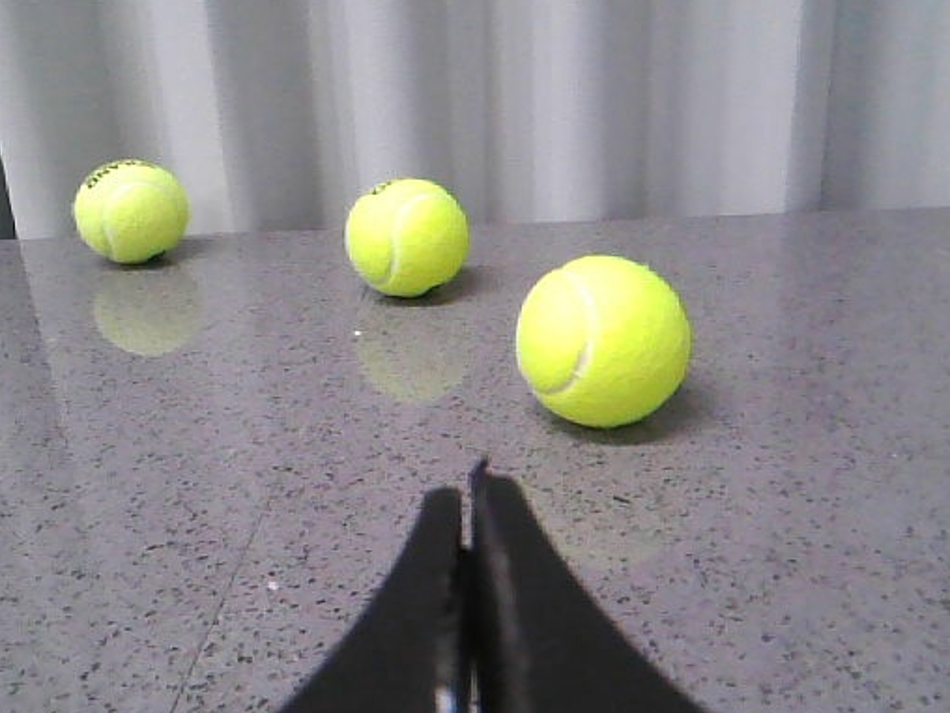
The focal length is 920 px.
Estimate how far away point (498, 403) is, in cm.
38.2
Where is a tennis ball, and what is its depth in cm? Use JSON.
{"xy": [603, 341], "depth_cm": 32.8}
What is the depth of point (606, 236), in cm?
61.3
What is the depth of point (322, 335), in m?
0.47
